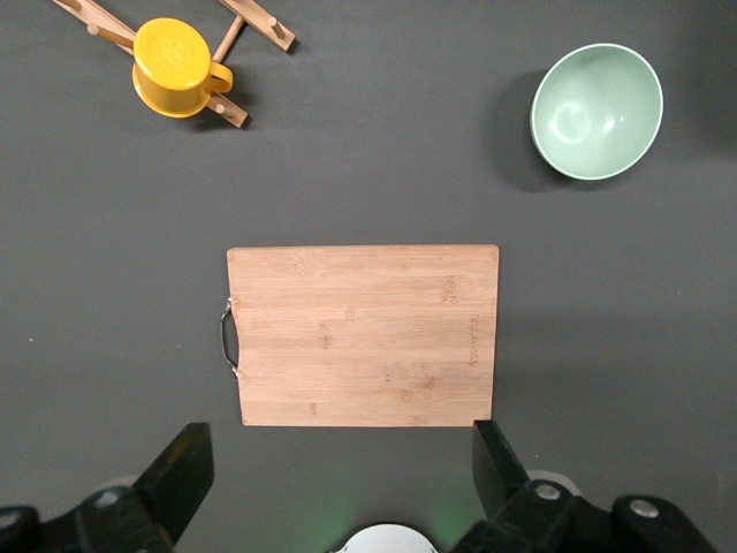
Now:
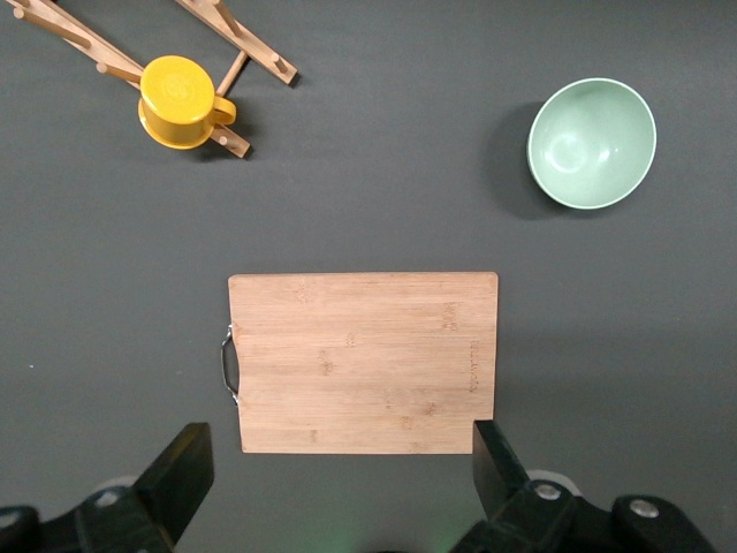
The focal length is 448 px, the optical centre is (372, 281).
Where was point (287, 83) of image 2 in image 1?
[285, 50]
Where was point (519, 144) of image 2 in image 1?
[523, 113]
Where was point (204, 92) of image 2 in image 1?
[199, 57]
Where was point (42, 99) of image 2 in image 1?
[32, 66]
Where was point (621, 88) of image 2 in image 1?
[628, 54]
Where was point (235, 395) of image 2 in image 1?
[235, 369]
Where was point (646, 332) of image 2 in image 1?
[647, 306]
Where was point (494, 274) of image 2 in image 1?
[495, 247]
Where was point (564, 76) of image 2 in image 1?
[570, 42]
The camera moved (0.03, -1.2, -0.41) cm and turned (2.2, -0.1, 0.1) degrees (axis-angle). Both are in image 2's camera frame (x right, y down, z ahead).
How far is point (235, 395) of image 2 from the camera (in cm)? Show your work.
Match in image 1: (235, 369)
Lens distortion: small
With the camera's turn undone = (235, 369) rotated by (-2.2, 0.1, -0.1) degrees = (235, 387)
Disparity in y = 387 - 395 = -8 px, too small to triangulate
Estimated depth: about 58.5 cm
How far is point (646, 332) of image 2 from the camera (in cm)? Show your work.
Match in image 1: (647, 306)
Lens distortion: small
With the camera's turn undone = (647, 306) rotated by (-2.2, 0.1, -0.1) degrees = (649, 323)
Disparity in y = 323 - 332 = -9 px, too small to triangulate
Estimated depth: about 56.0 cm
